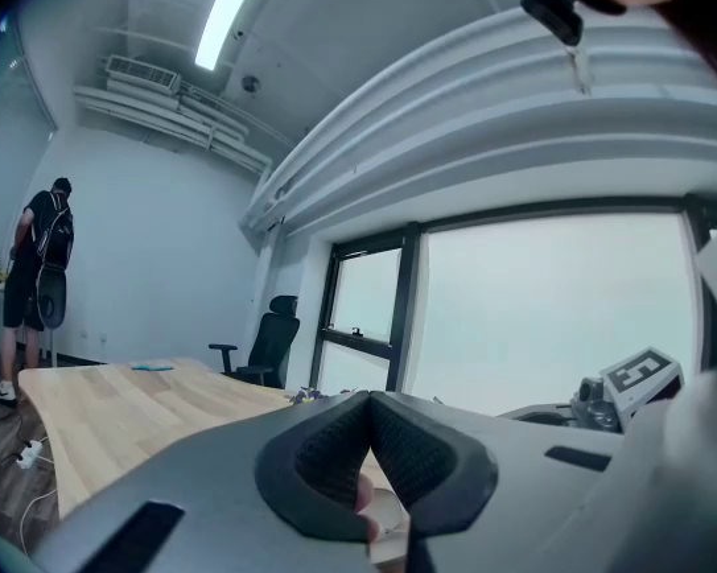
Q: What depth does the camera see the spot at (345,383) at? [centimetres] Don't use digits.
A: one hundred fifty-three centimetres
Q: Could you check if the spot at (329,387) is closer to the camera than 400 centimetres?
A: yes
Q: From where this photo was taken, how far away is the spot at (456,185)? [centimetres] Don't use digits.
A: eighty-eight centimetres
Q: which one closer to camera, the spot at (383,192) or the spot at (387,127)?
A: the spot at (387,127)
